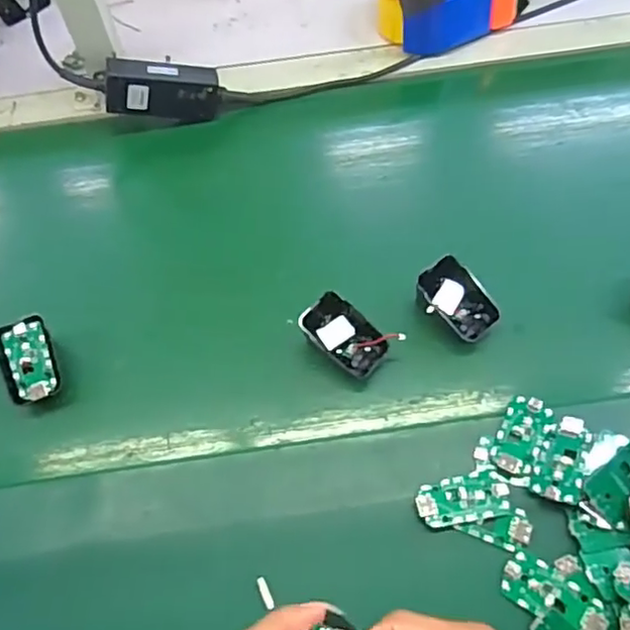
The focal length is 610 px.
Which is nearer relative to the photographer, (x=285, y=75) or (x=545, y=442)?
(x=545, y=442)

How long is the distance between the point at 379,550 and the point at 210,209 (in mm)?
430

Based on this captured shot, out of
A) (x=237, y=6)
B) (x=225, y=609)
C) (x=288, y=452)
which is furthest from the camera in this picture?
(x=237, y=6)

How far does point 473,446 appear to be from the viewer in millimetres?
468

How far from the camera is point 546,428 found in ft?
1.54

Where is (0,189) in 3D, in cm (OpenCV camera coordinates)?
(-32.7, -13.1, 62.1)

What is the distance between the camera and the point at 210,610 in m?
0.43

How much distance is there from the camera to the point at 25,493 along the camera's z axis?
459 millimetres

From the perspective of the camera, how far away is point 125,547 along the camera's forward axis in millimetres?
448

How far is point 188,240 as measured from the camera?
71.0 centimetres

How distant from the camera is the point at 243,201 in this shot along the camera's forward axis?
710 mm

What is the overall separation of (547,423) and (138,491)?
1.015ft

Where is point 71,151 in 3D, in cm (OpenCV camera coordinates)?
(-27.6, -18.6, 67.5)

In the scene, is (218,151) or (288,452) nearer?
(288,452)

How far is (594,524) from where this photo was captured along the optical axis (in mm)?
433

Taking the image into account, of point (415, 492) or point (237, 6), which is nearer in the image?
point (415, 492)

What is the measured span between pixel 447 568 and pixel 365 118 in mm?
453

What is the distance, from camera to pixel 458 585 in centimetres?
42.6

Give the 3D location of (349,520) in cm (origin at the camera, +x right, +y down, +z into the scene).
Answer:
(2.4, 14.4, 44.7)

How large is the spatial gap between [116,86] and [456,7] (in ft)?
1.26

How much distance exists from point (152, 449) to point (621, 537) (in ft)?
1.12

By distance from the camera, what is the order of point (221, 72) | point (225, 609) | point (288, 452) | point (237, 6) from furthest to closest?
point (237, 6) > point (221, 72) > point (288, 452) > point (225, 609)

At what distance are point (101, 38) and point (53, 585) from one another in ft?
1.61
